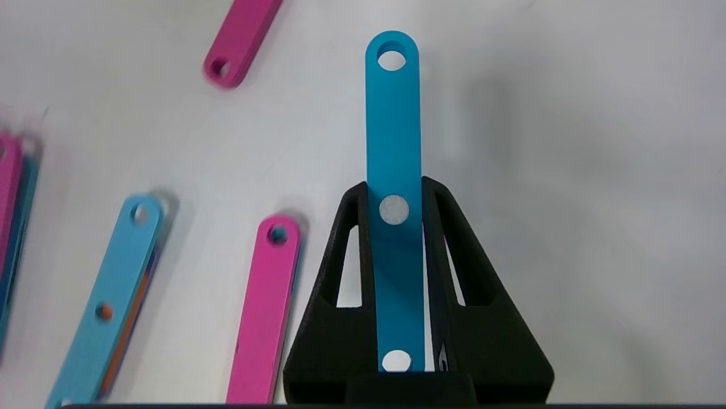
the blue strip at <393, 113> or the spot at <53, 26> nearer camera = blue strip at <393, 113>
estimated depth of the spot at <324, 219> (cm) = 17
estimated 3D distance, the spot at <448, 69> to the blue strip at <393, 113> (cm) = 6
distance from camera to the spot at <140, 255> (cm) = 17
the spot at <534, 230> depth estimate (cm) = 16
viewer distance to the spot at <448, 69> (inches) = 7
